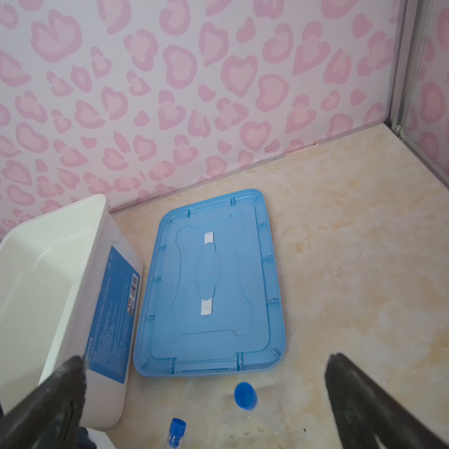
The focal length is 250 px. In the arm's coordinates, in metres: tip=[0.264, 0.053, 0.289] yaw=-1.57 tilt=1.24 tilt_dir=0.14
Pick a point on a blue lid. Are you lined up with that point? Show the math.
Blue lid: at (210, 328)
Where the gripper would land if lowered vertically: (296, 438)
Error right in the picture ≈ -0.098 m
Error up in the picture ≈ 0.133 m
Picture right, in the arm's axes = (cos(yaw), sin(yaw)) = (cos(-1.57), sin(-1.57)) = (0.001, -1.000)
Picture up, in the arm's axes = (-sin(yaw), cos(yaw)) = (1.000, 0.001)
Move = error right × picture right + error up × picture up = -0.098 × (0.001, -1.000) + 0.133 × (1.000, 0.001) = (0.133, 0.098) m
Goal = tip + move = (0.264, 0.053) + (0.133, 0.098) = (0.397, 0.151) m
Length of the move = √(0.133² + 0.098²) = 0.165 m
Lined up (within 0.02 m)? 0.165 ≥ 0.02, so no
